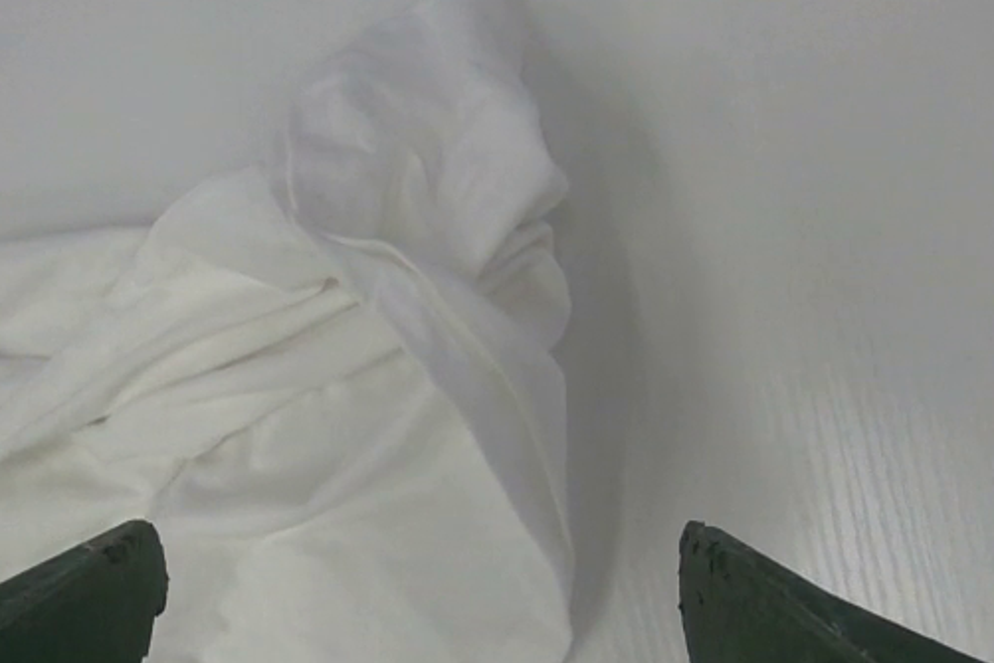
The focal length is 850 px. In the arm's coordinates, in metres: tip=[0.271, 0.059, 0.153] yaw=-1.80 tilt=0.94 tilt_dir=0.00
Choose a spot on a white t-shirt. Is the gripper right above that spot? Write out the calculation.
White t-shirt: at (268, 466)
Spot straight below the gripper: (529, 512)
Offset right in the image ≈ -0.108 m
Offset up in the image ≈ 0.013 m
Image right, in the arm's axes = (cos(yaw), sin(yaw)) = (cos(-1.80), sin(-1.80)) = (-0.227, -0.974)
Image up, in the arm's axes = (-sin(yaw), cos(yaw)) = (0.974, -0.227)
Move = offset right × image right + offset up × image up = -0.108 × (-0.227, -0.974) + 0.013 × (0.974, -0.227) = (0.037, 0.102) m
New position = tip + move = (0.271, 0.059) + (0.037, 0.102) = (0.308, 0.161) m
Distance to move = √(0.037² + 0.102²) = 0.109 m
Lined up (within 0.02 m)? 0.109 ≥ 0.02, so no
